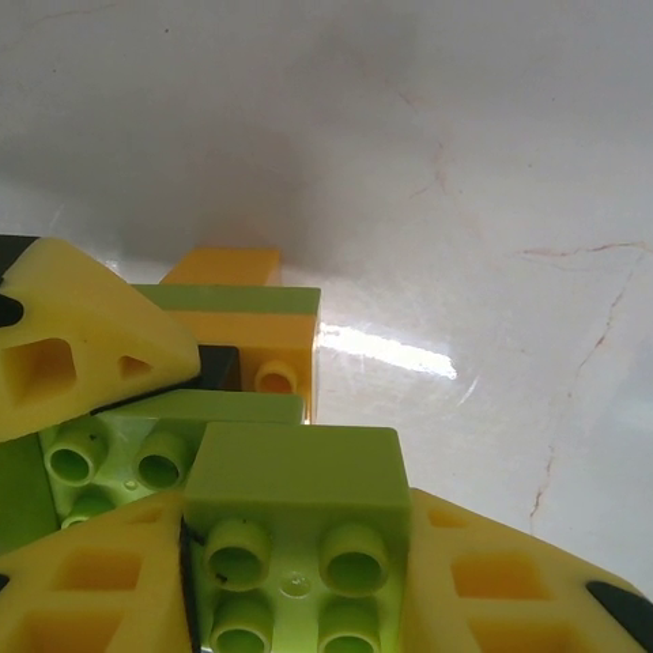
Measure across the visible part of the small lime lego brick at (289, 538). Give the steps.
Actual size ≈ 3.0 cm
Endpoints: (191, 538), (408, 538)
Size in the image = 408 - 191 = 217 px
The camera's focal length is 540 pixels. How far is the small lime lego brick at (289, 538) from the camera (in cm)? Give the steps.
Distance = focal length * actual size / size in the image = 540 * 3.0 / 217 = 7.5 cm
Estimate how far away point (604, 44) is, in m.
0.146
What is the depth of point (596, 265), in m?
0.174
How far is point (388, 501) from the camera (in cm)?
7.0
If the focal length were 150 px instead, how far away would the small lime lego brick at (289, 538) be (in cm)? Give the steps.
Distance = focal length * actual size / size in the image = 150 * 3.0 / 217 = 2.1 cm
